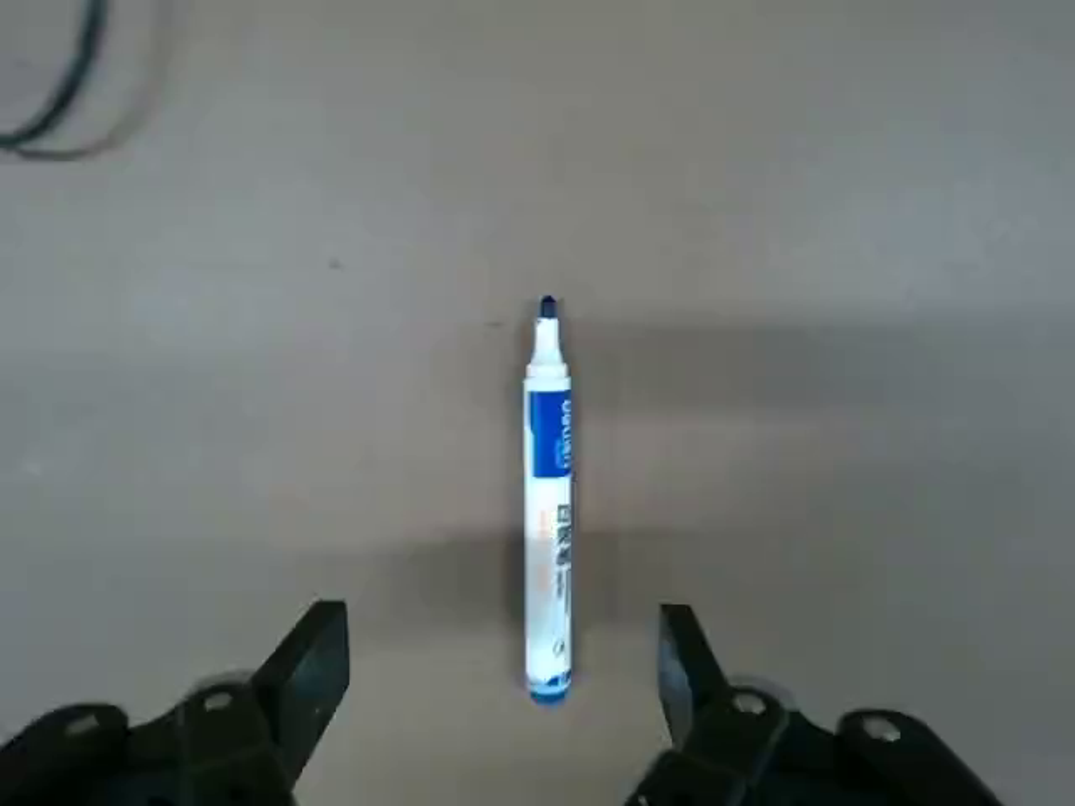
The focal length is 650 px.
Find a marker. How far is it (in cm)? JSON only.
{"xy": [546, 387], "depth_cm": 20.7}
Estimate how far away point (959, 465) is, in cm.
22.3
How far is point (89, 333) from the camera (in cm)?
21.6
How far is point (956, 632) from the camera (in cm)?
23.0
